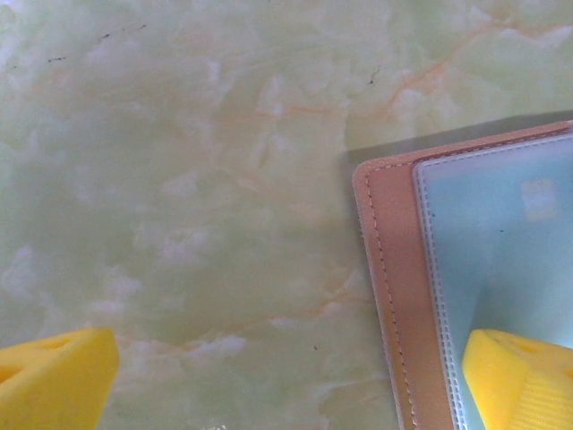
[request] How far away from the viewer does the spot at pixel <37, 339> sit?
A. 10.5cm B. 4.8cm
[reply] A.
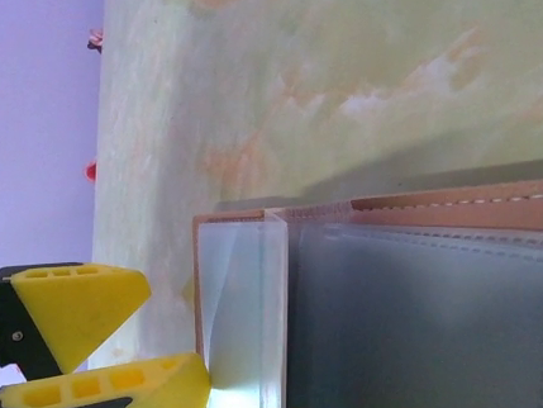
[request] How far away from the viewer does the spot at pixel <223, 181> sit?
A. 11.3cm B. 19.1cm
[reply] B.
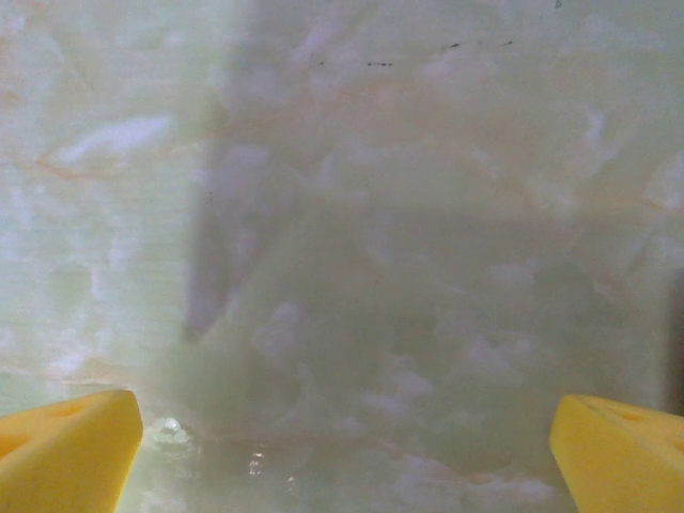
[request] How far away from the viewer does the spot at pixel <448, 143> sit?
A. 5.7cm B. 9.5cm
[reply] B.
